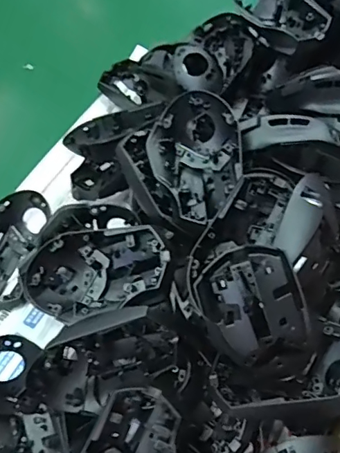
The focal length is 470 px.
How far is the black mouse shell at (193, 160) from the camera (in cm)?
39.5
